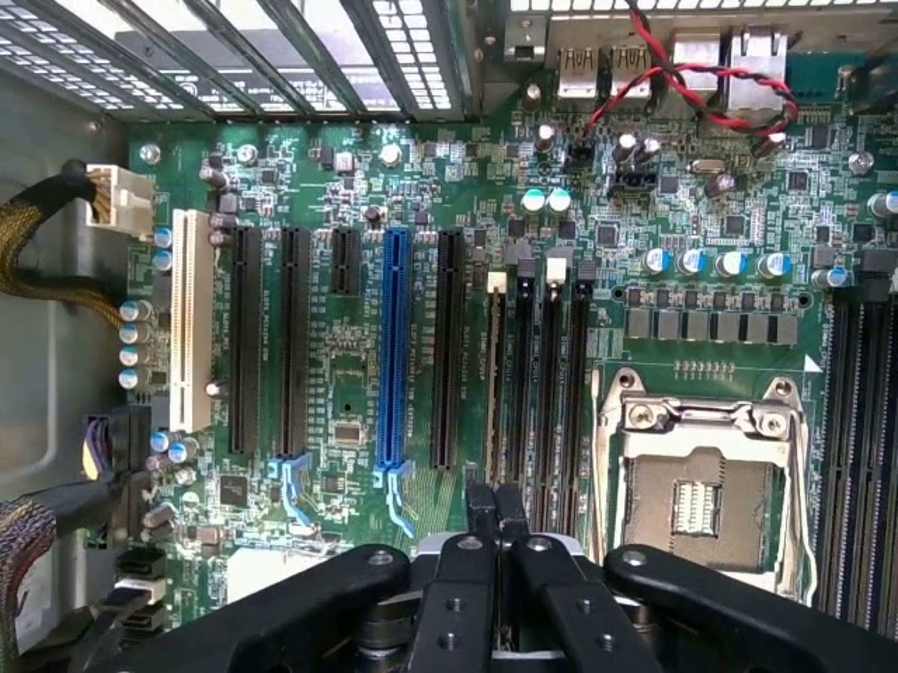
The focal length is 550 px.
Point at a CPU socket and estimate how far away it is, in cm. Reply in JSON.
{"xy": [702, 506], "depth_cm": 20.4}
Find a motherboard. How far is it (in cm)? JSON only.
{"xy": [352, 394], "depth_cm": 21.9}
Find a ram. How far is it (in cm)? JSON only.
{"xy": [494, 386], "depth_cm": 20.9}
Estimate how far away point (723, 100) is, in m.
0.175
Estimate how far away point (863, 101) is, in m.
0.190
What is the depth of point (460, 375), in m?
0.212
